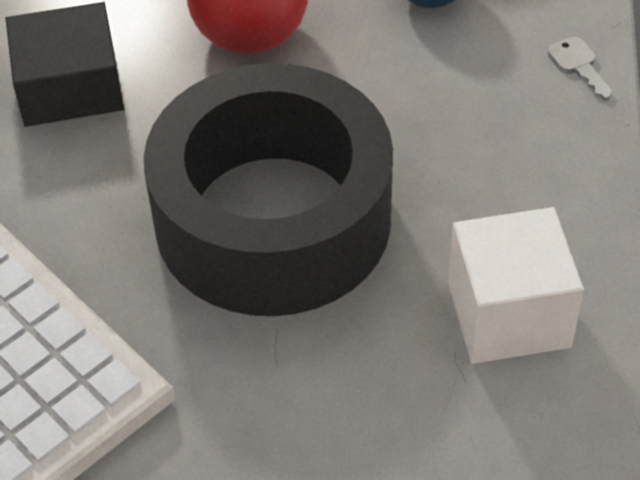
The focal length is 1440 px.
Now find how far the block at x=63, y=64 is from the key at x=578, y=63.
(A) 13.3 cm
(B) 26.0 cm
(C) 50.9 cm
B
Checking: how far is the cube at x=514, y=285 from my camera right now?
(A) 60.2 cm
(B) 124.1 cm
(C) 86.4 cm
A
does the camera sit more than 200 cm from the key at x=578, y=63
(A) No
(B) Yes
A
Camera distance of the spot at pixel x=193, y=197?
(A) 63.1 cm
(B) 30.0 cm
A
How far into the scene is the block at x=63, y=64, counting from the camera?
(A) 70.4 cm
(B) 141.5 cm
A
